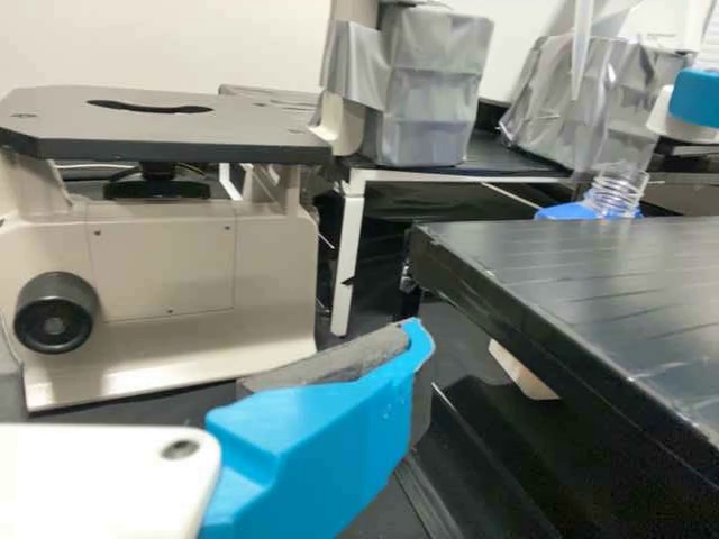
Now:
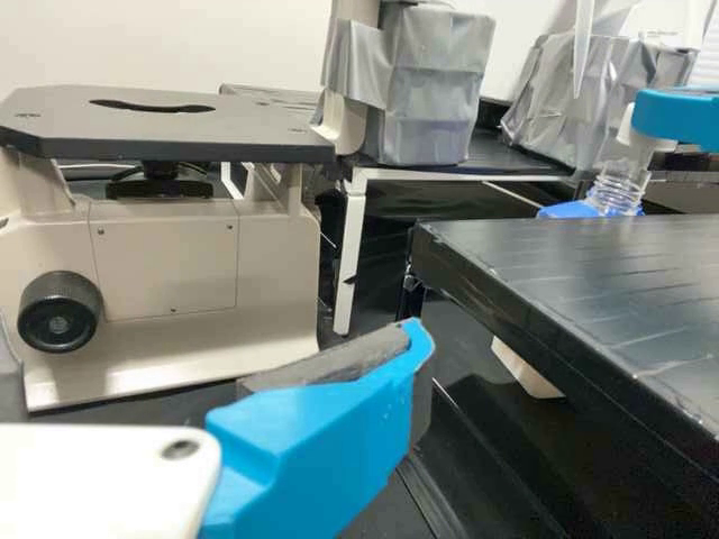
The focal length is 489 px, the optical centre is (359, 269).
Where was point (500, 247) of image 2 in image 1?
[497, 249]
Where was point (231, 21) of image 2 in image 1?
[231, 22]
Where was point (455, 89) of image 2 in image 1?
[454, 90]
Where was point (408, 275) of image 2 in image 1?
[405, 277]
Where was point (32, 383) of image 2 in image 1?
[30, 384]
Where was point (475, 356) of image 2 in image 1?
[472, 358]
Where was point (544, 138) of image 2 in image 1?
[542, 140]
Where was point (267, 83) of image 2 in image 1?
[267, 84]
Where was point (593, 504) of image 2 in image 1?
[590, 506]
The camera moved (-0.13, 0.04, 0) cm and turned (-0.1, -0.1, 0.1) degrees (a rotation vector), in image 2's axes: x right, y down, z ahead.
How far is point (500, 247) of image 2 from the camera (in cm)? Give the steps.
In image 1: (497, 249)
Lens distortion: small
Corrected for the turn = (497, 249) rotated by (0.1, 0.1, -0.1) degrees = (498, 248)
Disparity in x = 498 − 500 = -2 px, too small to triangulate
Depth by eye ≈ 25.5 cm
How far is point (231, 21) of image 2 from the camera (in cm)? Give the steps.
In image 1: (231, 22)
Lens distortion: small
Corrected for the turn = (231, 22) rotated by (0.1, 0.1, -0.1) degrees = (231, 21)
Disparity in x = 231 − 231 = 0 px, too small to triangulate
Depth by eye ≈ 82.4 cm
